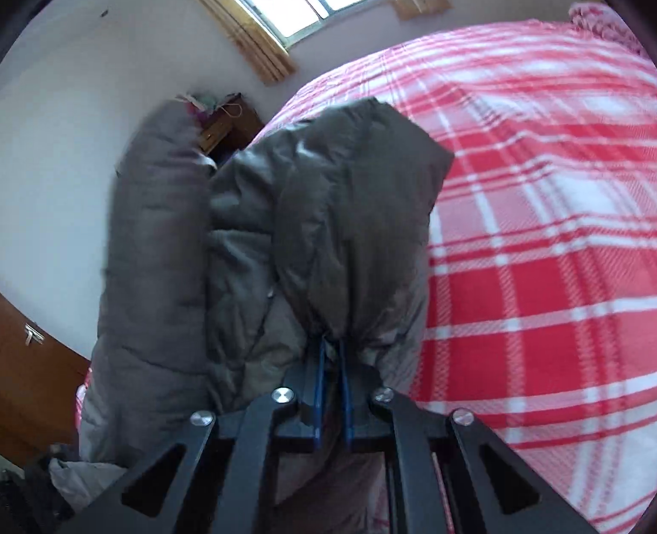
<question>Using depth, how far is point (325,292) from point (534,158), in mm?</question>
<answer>207 mm.</answer>
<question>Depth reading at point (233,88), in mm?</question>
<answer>1876 mm.</answer>
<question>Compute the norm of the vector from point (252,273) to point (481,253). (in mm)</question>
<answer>137 mm.</answer>
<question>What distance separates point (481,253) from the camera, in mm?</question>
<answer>146 mm.</answer>
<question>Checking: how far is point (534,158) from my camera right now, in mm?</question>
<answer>155 mm.</answer>
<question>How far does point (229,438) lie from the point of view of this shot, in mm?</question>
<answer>61 mm.</answer>
